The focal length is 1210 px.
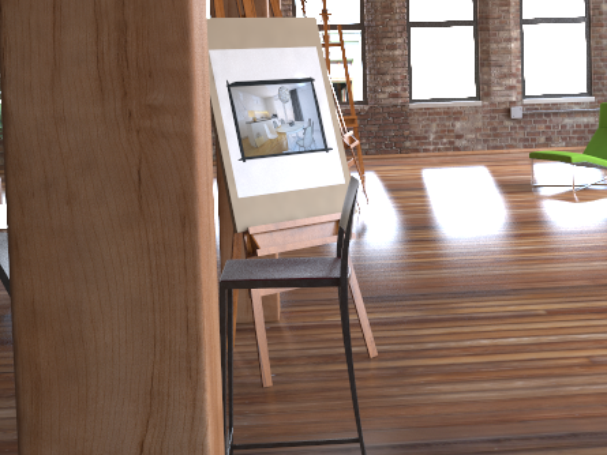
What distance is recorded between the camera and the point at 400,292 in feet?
23.0

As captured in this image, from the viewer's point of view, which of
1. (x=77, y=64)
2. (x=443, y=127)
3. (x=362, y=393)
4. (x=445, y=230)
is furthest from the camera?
(x=443, y=127)

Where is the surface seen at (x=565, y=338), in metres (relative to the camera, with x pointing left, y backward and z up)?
(-1.24, -5.73, -0.53)

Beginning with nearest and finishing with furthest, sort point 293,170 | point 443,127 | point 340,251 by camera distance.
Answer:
1. point 340,251
2. point 293,170
3. point 443,127

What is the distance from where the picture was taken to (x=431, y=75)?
51.0 feet

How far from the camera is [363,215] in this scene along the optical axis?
10229 millimetres

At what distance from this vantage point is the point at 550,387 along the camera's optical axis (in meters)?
4.95

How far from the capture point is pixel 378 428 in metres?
4.56

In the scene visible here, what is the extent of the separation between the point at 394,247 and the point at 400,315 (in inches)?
86.2

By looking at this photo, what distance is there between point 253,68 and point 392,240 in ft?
12.0

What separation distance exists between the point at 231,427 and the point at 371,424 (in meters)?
0.67

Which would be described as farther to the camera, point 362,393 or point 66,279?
point 362,393

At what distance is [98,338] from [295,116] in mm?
3663

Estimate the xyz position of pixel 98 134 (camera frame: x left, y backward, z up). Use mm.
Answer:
(310, -1868, 144)

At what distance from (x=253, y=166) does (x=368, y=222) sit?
15.0 ft

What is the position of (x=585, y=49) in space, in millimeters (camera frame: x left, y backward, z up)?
(-3702, -15505, 2324)

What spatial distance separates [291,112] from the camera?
18.0ft

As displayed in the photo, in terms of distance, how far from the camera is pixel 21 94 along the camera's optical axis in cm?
186

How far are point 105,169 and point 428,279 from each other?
5.56 meters

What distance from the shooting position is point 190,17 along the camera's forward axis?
6.05 ft

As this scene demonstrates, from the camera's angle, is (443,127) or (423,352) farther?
(443,127)

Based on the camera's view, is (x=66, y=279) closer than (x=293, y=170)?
Yes

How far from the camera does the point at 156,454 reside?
194 centimetres
